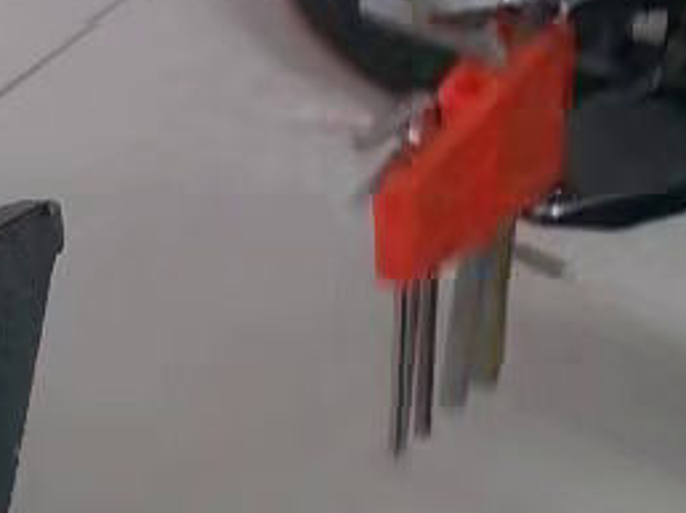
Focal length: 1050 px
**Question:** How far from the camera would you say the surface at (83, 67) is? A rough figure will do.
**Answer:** From the lens, the surface at (83, 67) is about 16 in away.

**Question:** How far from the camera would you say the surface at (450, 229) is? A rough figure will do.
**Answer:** From the lens, the surface at (450, 229) is about 5 in away.

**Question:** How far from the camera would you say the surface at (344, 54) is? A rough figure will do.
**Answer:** From the lens, the surface at (344, 54) is about 18 in away.

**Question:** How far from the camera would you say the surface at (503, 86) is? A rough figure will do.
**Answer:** From the lens, the surface at (503, 86) is about 5 in away.

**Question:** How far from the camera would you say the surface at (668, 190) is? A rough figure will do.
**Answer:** From the lens, the surface at (668, 190) is about 7 in away.

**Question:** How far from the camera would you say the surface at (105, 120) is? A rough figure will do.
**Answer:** From the lens, the surface at (105, 120) is about 15 in away.

